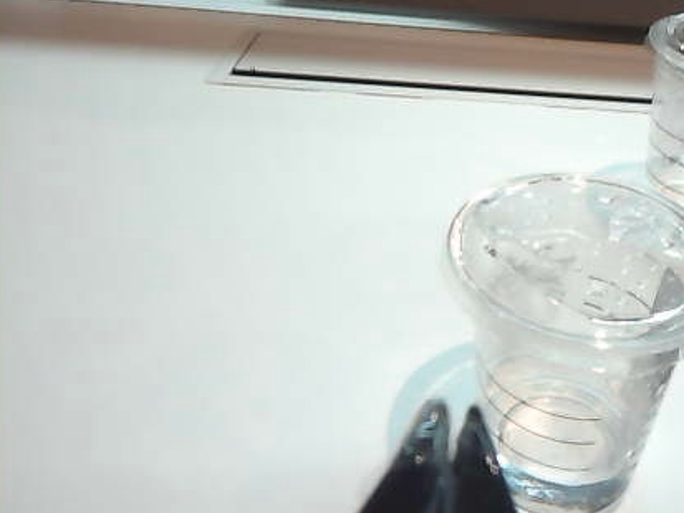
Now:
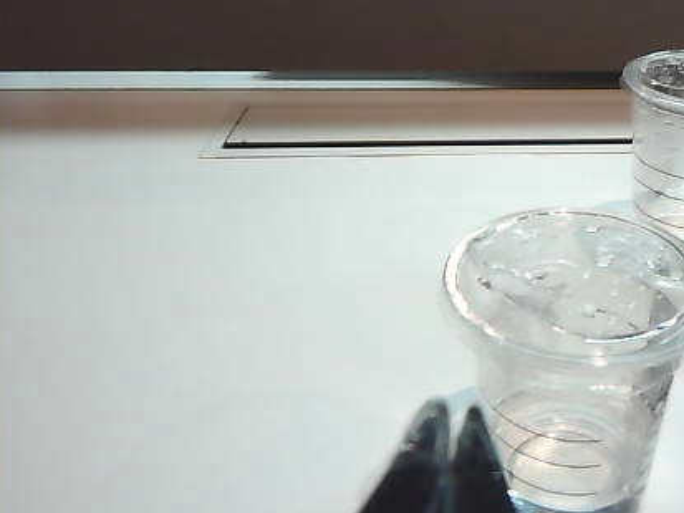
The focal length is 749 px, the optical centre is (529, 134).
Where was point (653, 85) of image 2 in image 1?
[680, 48]
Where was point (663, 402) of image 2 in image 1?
[664, 385]
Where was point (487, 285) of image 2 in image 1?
[493, 253]
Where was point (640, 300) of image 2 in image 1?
[651, 280]
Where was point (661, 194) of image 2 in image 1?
[676, 162]
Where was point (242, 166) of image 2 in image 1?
[250, 95]
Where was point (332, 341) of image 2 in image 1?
[328, 284]
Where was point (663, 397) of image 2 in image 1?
[665, 381]
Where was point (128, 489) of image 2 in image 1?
[112, 419]
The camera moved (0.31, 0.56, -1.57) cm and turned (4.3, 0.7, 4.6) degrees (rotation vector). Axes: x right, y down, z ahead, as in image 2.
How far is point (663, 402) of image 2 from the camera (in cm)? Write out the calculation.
In image 1: (664, 385)
Lens distortion: small
Without the rotation = (664, 385) rotated by (-4.3, -0.7, -4.6) degrees = (681, 437)
Shift in y = 437 - 402 = 35 px
Pixels from centre = 437 - 134 = 303 px
Depth = (focal length * move down - pixels from centre * move ahead) / shift = (749 * 0.56 - 303 * (-1.57)) / 35 = (419.44 - (-475.71)) / 35 = 895.15 / 35 = 25.6 cm
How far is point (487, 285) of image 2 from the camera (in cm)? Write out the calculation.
In image 1: (493, 253)
Lens distortion: small
Without the rotation = (493, 253) rotated by (-4.3, -0.7, -4.6) degrees = (495, 314)
Shift in y = 314 - 285 = 29 px
Pixels from centre = 314 - 134 = 180 px
Depth = (focal length * move down - pixels from centre * move ahead) / shift = (749 * 0.56 - 180 * (-1.57)) / 29 = (419.44 - (-282.6)) / 29 = 702.04 / 29 = 24.2 cm
